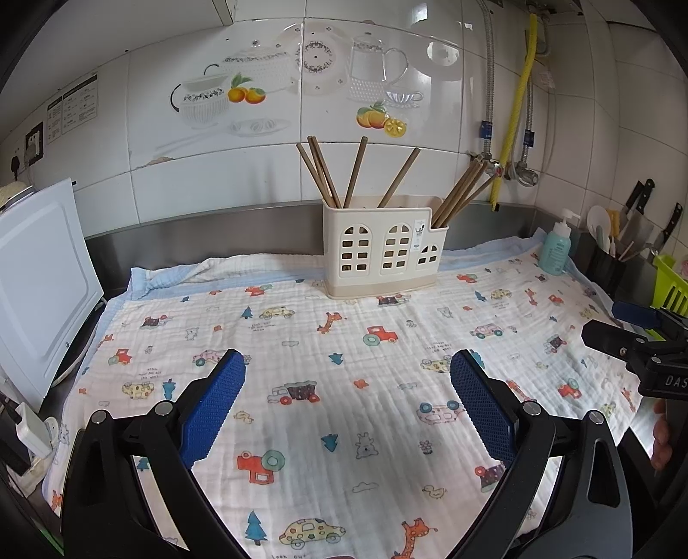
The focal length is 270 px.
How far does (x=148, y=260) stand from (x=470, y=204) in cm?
68.5

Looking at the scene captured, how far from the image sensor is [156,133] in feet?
1.052

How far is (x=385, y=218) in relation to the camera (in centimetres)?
34.6

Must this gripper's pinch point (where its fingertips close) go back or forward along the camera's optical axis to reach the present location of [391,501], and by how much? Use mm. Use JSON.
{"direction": "forward", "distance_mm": 28}

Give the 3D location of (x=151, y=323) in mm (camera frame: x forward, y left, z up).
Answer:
(321, 301, -69)

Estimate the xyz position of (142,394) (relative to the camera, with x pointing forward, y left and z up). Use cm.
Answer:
(21.8, 23.9, -13.5)

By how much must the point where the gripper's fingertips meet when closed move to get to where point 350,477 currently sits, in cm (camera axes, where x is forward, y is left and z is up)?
(5.0, -0.3, -13.5)

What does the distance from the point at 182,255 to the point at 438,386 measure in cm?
46.9

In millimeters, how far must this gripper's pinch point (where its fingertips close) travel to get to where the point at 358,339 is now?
206

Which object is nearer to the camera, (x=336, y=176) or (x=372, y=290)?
(x=372, y=290)

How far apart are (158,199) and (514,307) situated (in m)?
0.662

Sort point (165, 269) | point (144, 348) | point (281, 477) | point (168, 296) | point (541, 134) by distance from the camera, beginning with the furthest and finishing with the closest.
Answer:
1. point (541, 134)
2. point (165, 269)
3. point (168, 296)
4. point (144, 348)
5. point (281, 477)

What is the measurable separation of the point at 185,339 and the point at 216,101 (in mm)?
379

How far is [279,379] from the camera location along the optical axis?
0.270 m

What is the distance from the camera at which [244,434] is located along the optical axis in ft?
0.677

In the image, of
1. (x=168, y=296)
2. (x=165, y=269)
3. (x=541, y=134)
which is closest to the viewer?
(x=168, y=296)

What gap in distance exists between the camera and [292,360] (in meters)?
0.295

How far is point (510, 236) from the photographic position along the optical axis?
617 millimetres

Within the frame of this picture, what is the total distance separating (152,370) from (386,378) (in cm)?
29.0

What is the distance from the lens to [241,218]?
42.8 centimetres

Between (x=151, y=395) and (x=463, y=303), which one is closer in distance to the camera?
(x=151, y=395)

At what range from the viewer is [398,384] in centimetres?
27.1

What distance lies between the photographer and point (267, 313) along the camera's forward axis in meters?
0.366

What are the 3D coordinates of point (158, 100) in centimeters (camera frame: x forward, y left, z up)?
(29.0, 32.7, 30.6)

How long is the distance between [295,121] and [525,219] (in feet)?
2.065

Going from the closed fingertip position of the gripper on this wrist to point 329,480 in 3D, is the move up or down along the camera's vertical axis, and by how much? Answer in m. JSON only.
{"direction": "down", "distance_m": 0.137}

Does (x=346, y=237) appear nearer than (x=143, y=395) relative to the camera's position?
No
